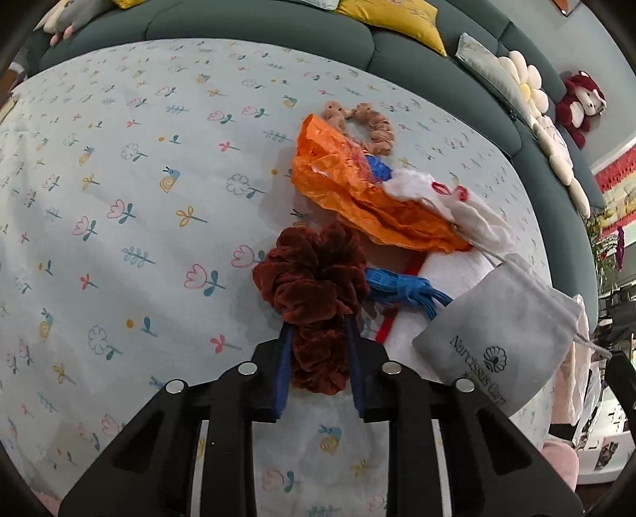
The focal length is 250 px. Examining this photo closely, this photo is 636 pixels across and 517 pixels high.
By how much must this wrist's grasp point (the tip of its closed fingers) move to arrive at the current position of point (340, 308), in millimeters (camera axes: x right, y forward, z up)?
(11, -14, 10)

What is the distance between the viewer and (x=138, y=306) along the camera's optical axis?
109 mm

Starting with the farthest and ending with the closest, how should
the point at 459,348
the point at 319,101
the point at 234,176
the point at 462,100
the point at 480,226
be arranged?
the point at 462,100, the point at 319,101, the point at 234,176, the point at 480,226, the point at 459,348

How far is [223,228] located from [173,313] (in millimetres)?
59

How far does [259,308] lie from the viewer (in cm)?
13.3

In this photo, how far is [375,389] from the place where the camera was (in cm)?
7.1

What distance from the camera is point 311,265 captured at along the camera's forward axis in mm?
126

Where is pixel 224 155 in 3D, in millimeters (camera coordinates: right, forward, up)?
(-69, 159, 75)

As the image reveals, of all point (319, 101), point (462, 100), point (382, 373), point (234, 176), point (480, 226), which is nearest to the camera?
point (382, 373)

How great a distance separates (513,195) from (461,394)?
0.390 m

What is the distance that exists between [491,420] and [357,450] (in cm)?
10.3

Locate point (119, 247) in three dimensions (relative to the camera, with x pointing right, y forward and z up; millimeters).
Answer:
(-124, 115, 7)

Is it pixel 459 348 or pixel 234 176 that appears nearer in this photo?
pixel 459 348

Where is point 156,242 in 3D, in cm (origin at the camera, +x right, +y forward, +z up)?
(-9.8, 12.4, 0.9)

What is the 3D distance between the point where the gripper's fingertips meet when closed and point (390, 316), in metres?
0.050

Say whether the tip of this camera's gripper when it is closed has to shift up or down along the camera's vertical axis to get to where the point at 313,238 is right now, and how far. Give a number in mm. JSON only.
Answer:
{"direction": "up", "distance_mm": 46}

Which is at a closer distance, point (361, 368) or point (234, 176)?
point (361, 368)

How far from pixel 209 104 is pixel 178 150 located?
0.205ft

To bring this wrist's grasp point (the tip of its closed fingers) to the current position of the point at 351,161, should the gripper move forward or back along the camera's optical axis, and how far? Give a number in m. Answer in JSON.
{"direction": "forward", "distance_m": 0.019}

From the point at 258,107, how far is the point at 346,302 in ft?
0.606

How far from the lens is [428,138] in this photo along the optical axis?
254 mm

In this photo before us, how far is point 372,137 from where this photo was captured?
7.89 inches

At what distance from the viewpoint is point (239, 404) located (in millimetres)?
61

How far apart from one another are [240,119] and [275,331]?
6.65 inches

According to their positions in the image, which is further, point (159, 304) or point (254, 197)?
point (254, 197)

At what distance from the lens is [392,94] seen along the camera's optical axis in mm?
271

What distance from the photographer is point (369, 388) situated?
72 mm
